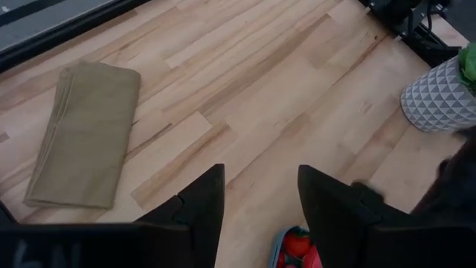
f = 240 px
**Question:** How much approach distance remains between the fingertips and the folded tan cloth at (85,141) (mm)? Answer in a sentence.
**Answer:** The folded tan cloth at (85,141) is 254 millimeters ahead.

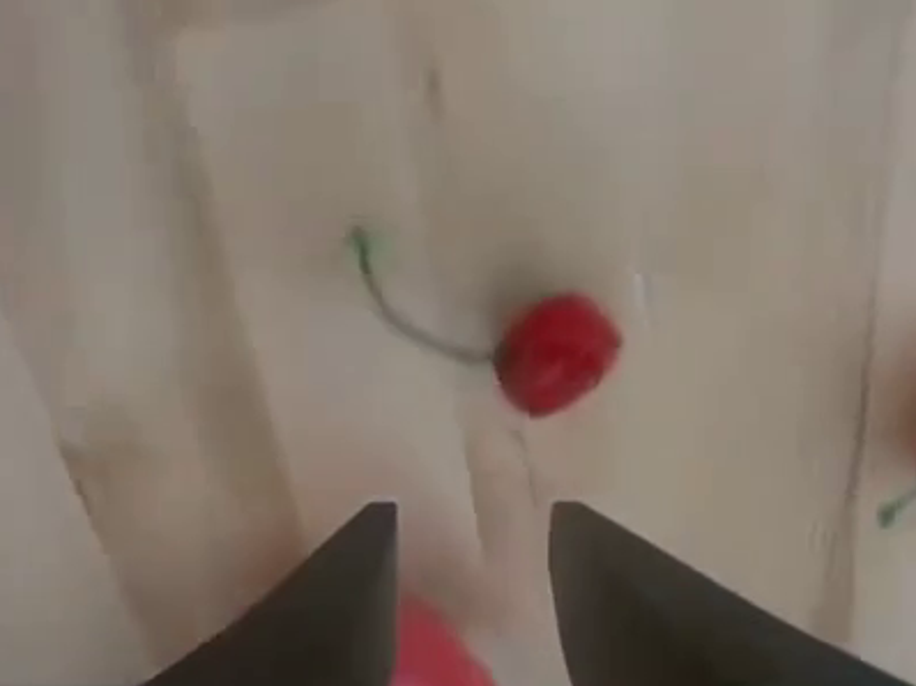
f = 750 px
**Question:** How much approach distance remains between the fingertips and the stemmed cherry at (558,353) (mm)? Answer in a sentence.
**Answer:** The stemmed cherry at (558,353) is 44 millimeters ahead.

